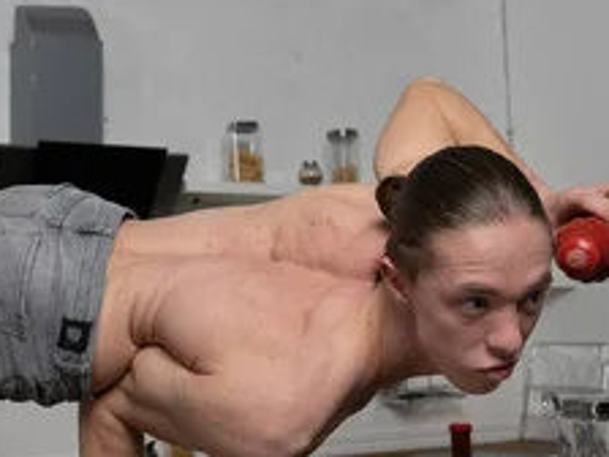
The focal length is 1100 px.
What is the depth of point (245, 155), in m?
3.811
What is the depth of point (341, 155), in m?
3.963
